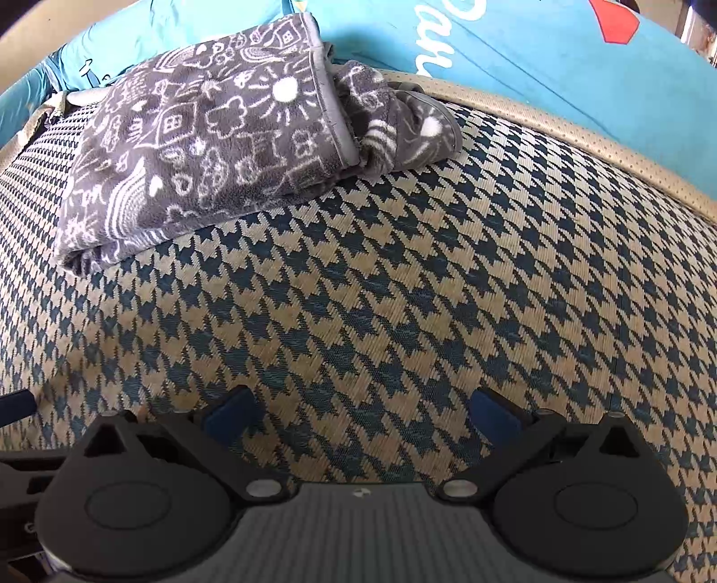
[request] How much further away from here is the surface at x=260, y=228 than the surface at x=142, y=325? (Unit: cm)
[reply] 3.0 cm
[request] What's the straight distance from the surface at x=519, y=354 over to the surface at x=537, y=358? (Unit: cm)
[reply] 1.0 cm
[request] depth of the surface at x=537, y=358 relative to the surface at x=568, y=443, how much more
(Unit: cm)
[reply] 8.3 cm
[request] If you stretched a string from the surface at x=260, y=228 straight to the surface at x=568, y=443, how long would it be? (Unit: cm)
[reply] 19.7 cm
